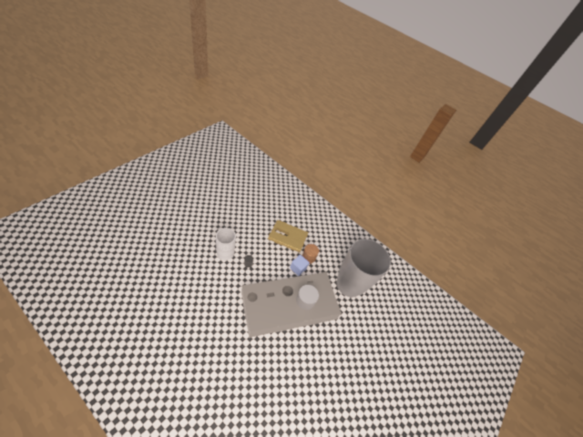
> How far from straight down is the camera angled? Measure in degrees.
39 deg
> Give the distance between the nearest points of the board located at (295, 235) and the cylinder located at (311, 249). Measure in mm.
7 millimeters
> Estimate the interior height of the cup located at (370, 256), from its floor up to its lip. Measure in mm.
142 millimeters
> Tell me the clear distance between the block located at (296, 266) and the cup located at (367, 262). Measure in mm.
76 millimeters
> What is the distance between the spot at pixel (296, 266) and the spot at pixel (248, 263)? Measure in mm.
120 millimeters
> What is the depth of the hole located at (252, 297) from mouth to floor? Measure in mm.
20 millimeters
